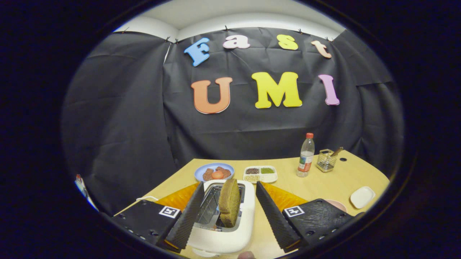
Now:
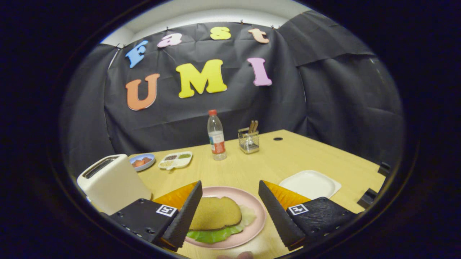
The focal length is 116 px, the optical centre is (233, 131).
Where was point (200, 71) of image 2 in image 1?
[277, 82]
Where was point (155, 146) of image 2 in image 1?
[223, 154]
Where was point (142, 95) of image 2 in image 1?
[212, 98]
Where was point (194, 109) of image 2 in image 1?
[270, 121]
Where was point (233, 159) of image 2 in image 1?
[314, 177]
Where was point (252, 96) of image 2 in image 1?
[323, 115]
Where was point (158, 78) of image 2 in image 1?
[231, 82]
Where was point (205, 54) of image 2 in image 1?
[280, 64]
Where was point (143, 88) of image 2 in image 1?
[213, 91]
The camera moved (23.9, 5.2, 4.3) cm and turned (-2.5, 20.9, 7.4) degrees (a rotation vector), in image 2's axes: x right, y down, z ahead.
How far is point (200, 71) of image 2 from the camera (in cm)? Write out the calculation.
Same point in image 1: (277, 82)
Lens distortion: too large to triangulate
Depth ~ 73.5 cm
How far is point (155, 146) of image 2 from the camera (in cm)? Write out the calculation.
Same point in image 1: (223, 154)
Lens distortion: too large to triangulate
Depth ~ 72.5 cm
